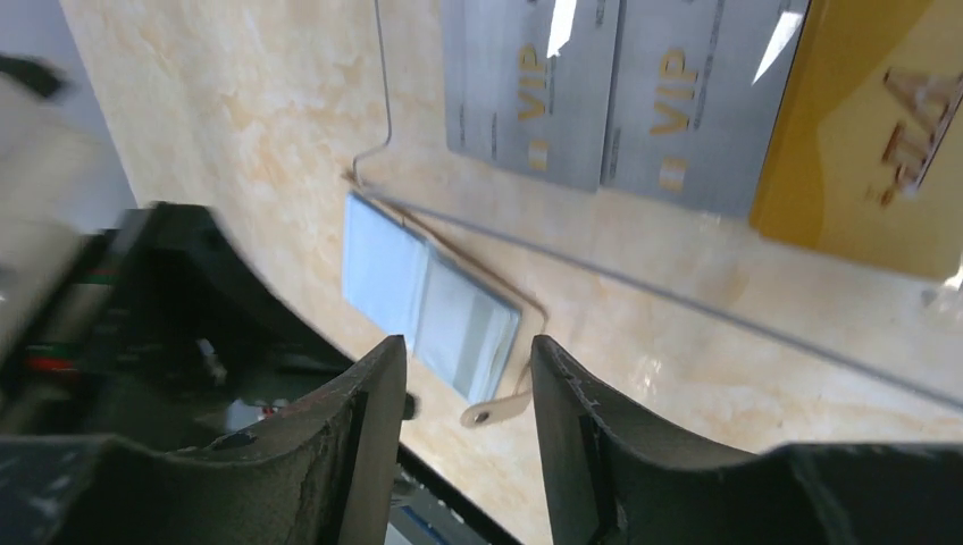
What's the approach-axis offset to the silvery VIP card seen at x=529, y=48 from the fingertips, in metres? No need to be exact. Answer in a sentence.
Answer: For the fingertips to be even with the silvery VIP card seen at x=529, y=48, the arm must advance 0.10 metres.
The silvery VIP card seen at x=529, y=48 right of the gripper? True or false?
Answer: true
